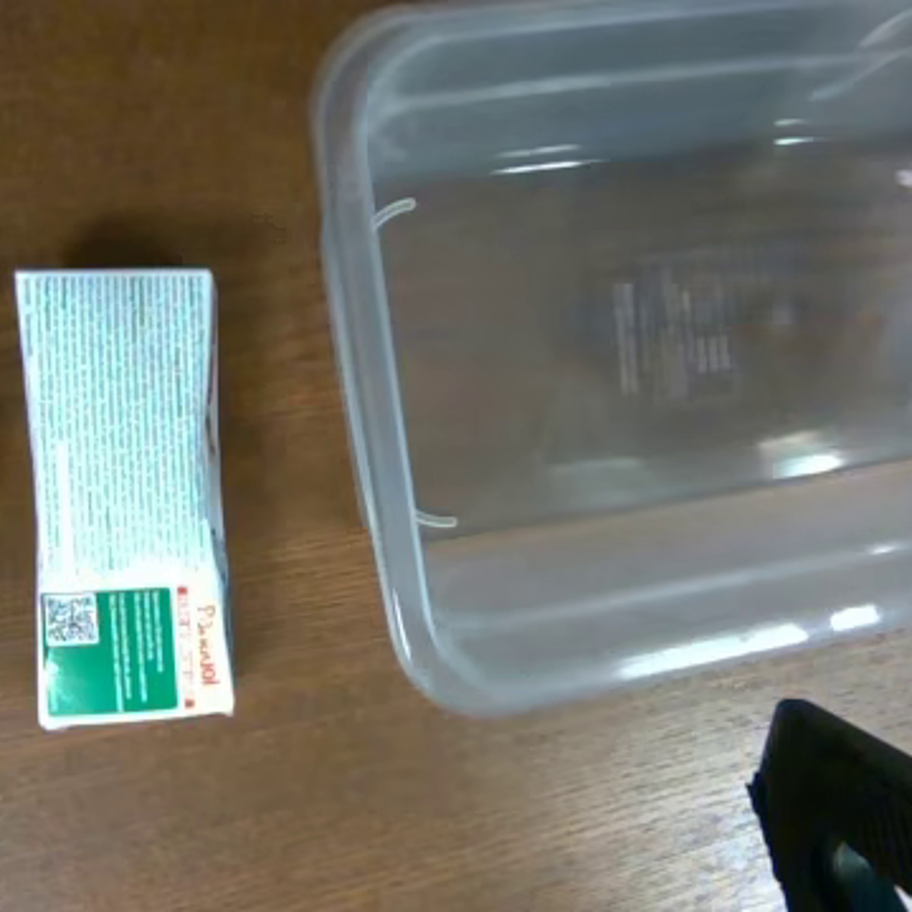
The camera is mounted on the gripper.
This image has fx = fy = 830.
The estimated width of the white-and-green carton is 4.7 cm.
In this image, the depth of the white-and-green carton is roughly 21.4 cm.
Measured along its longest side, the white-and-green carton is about 11.8 cm.
